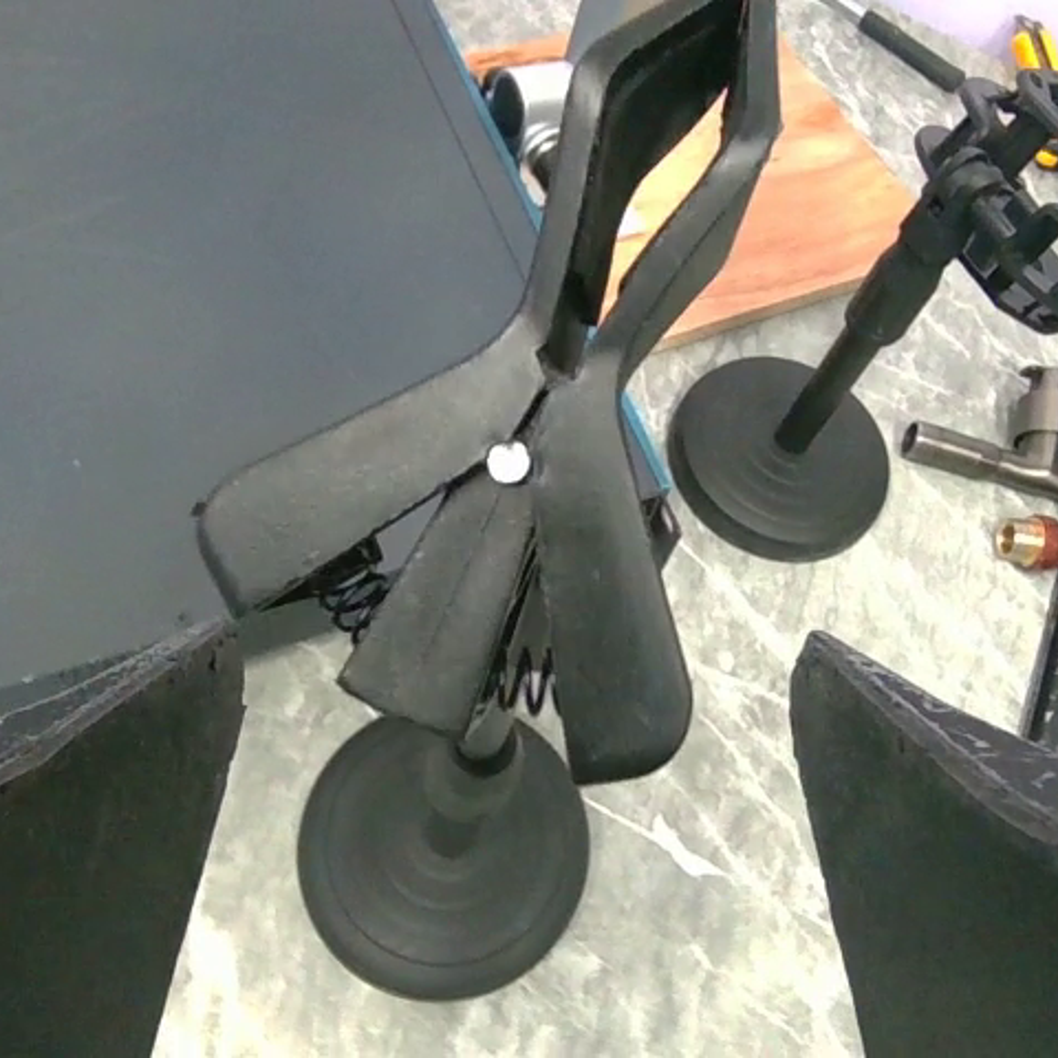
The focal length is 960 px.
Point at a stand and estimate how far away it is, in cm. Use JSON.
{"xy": [444, 832], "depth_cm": 34.3}
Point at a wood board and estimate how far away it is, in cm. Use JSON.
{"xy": [834, 199], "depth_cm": 54.6}
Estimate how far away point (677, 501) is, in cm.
45.3
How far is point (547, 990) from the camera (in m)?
0.350
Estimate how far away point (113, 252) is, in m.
0.394
